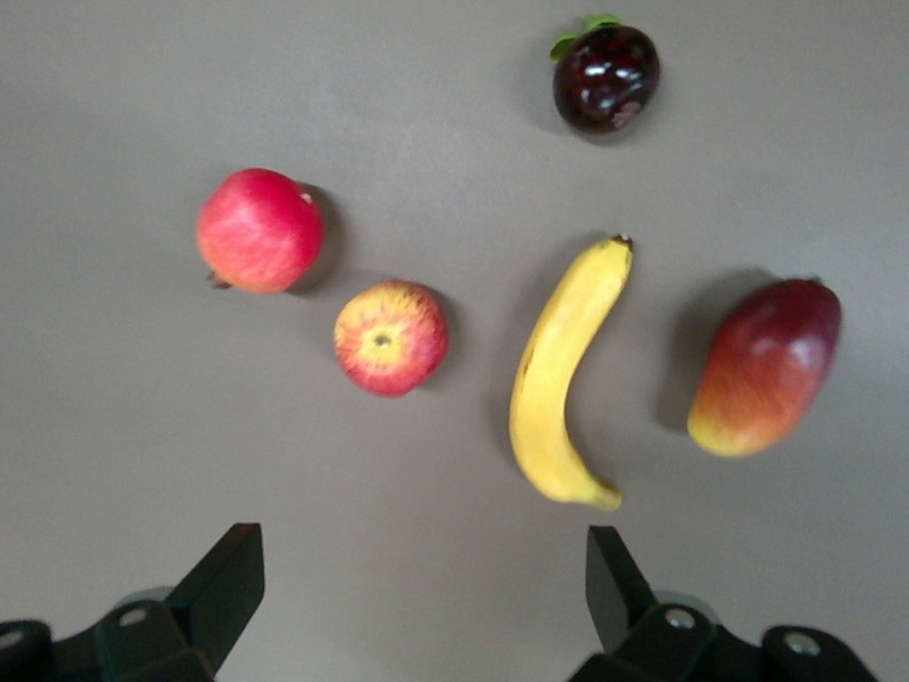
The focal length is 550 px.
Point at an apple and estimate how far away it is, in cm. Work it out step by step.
Location: (391, 336)
Opposite edges: (340, 365), (442, 314)
Size in the image = √((442 − 340)² + (365 − 314)²) = 114 px
Physical size ≈ 7.2 cm
Depth = focal length × physical size / size in the image = 550 × 7.2 / 114 = 34.7 cm
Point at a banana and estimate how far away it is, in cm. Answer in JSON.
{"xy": [565, 377], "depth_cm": 35.8}
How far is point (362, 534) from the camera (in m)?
0.443
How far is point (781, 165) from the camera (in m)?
0.348
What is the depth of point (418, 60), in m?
0.364
